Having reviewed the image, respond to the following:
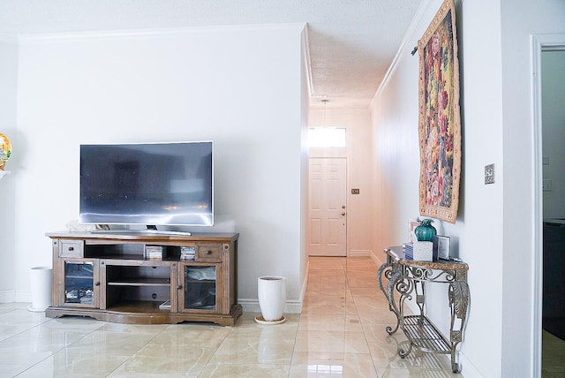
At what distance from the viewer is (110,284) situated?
12.6 feet

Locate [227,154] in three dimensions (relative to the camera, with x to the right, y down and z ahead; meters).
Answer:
(-0.54, -0.33, 4.16)

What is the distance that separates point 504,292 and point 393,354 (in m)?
1.14

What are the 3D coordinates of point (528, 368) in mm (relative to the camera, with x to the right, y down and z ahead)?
(1231, 899, 2135)

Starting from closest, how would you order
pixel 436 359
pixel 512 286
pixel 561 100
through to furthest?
pixel 512 286, pixel 436 359, pixel 561 100

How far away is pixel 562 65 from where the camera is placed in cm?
349

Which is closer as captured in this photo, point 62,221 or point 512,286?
point 512,286

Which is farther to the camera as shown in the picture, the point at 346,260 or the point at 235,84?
the point at 346,260

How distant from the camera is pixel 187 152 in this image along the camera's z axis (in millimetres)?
3875

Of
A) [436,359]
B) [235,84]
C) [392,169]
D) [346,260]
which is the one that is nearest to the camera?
[436,359]

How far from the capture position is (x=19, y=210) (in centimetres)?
447

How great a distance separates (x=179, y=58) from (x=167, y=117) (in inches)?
23.8

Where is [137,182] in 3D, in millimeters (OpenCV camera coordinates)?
(-1347, -61, 3955)

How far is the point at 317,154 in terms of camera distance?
7.99m

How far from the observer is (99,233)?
3928mm

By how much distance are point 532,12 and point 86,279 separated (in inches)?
155

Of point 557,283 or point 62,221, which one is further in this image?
point 62,221

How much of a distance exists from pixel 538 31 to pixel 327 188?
588 centimetres

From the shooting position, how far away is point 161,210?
154 inches

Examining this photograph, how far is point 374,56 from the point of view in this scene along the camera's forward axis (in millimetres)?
5051

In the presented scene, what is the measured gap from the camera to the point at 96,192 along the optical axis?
4035mm

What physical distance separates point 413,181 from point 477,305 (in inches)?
71.0

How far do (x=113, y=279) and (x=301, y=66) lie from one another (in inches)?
106
